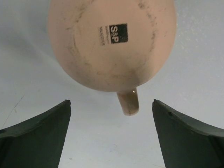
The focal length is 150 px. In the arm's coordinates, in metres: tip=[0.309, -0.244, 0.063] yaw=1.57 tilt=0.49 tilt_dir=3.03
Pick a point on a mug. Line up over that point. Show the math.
Mug: pixel (112, 42)
Going straight down, the gripper lands at: (109, 84)
Gap right in the picture ~ -0.001 m
Gap up in the picture ~ 0.063 m
Picture right, in the arm's axes = (cos(yaw), sin(yaw)) = (cos(1.57), sin(1.57)) = (0.001, 1.000)
Picture up, in the arm's axes = (-sin(yaw), cos(yaw)) = (-1.000, 0.001)
Move = gap right * picture right + gap up * picture up = -0.001 * (0.001, 1.000) + 0.063 * (-1.000, 0.001) = (-0.063, -0.001) m
Goal = tip + move = (0.309, -0.244) + (-0.063, -0.001) = (0.246, -0.245) m
Length of the move = sqrt((-0.063)**2 + (-0.001)**2) = 0.063 m
Lined up before moving (within 0.02 m)? 0.063 >= 0.02, so no
